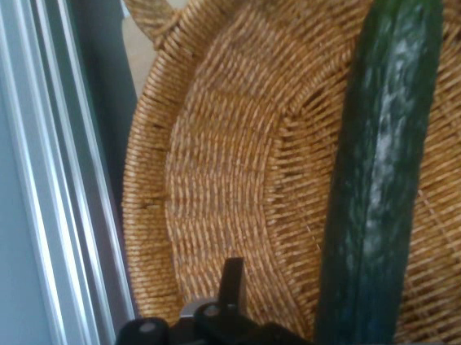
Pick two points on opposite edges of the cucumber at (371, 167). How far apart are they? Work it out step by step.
Physical size ≈ 3.5 cm
Edges: (336, 162), (420, 175)
Size in the image = sqrt((420 - 336)^2 + (175 - 162)^2) = 85 px
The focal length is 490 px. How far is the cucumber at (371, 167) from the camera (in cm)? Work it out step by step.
Depth = focal length * physical size / size in the image = 490 * 3.5 / 85 = 20.2 cm
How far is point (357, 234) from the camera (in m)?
0.203
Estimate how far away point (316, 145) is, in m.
0.258
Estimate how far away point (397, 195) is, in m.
0.201
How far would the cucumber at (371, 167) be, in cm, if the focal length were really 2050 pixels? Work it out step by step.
Depth = focal length * physical size / size in the image = 2050 * 3.5 / 85 = 84.4 cm
